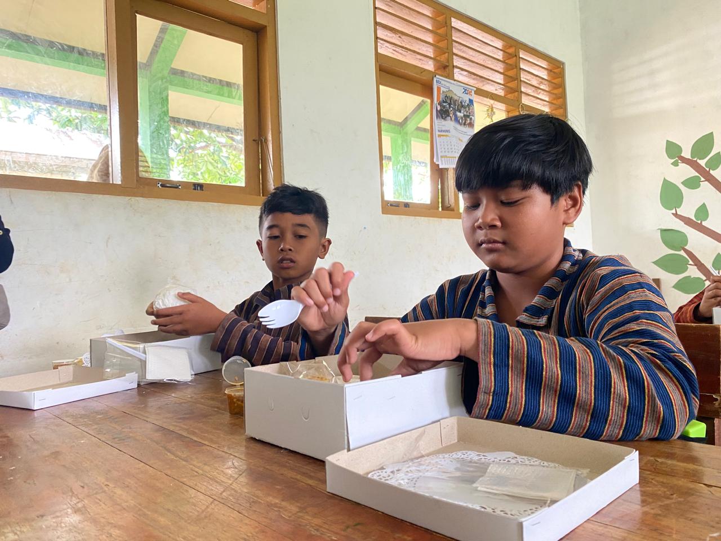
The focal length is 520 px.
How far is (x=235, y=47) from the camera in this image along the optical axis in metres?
2.20

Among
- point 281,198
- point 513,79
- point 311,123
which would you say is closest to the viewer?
point 281,198

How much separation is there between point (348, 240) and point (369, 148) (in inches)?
19.2

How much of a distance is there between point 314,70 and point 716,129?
2.79 m

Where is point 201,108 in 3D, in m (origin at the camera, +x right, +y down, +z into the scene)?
(-0.63, -0.65, 2.06)

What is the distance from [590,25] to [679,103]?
974mm

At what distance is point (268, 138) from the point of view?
86.4 inches

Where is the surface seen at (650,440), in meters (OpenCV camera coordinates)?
(0.34, 0.20, 0.61)

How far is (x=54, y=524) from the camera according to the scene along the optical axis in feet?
1.40

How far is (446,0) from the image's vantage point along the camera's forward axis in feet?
9.86

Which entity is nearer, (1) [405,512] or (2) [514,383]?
(1) [405,512]

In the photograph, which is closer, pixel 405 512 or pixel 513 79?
pixel 405 512

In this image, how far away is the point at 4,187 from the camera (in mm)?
1544

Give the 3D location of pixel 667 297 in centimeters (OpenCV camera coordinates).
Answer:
(219, 19, 368)

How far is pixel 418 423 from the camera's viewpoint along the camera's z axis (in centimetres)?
59

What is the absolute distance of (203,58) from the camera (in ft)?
6.88

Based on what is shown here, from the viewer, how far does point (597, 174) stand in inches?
157

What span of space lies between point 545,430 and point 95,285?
157 centimetres

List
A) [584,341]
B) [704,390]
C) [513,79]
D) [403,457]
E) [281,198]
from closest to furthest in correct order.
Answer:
[403,457] < [584,341] < [704,390] < [281,198] < [513,79]

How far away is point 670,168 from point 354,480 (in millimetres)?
3948

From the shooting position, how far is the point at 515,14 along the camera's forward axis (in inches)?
138

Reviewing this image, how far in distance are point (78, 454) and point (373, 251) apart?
202 centimetres

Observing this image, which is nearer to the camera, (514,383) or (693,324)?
(514,383)
